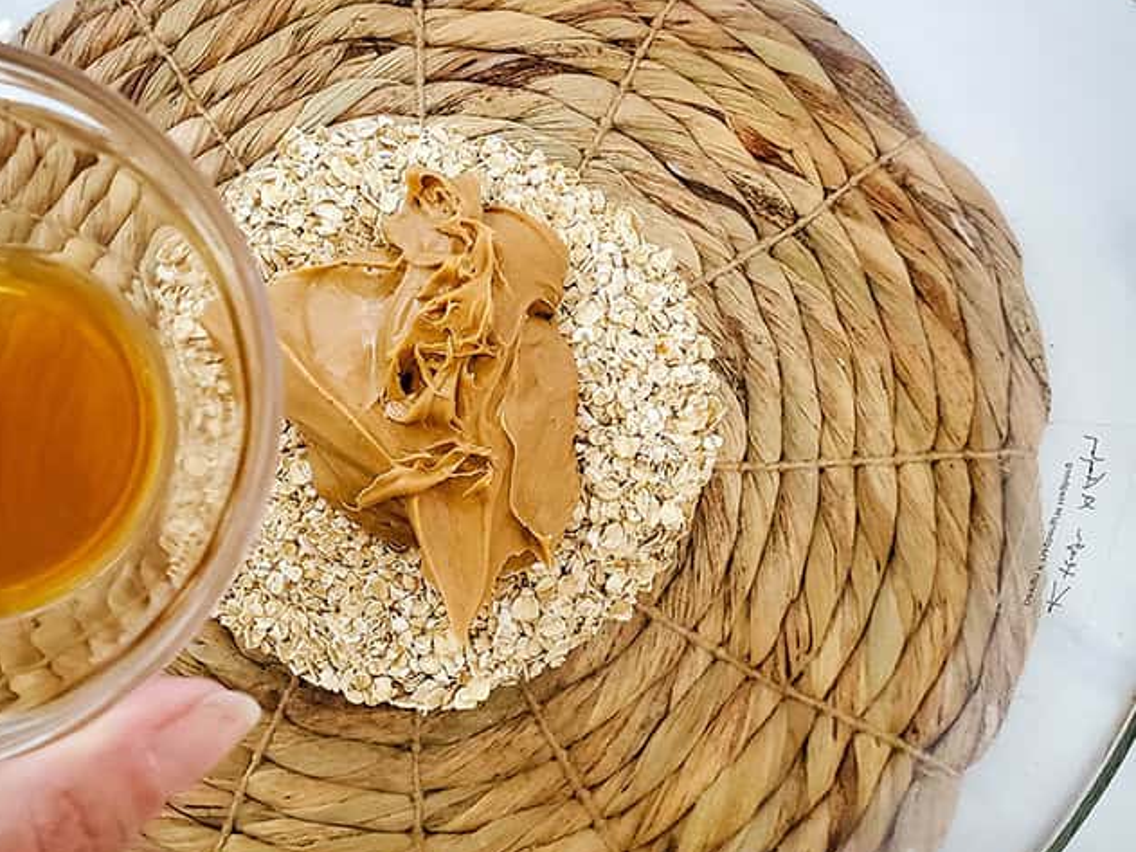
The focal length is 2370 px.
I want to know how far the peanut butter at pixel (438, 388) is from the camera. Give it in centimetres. That's 59.7 cm.
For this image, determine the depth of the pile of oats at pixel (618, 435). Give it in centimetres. 64.7 cm, roughly.
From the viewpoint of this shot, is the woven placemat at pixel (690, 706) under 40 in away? yes
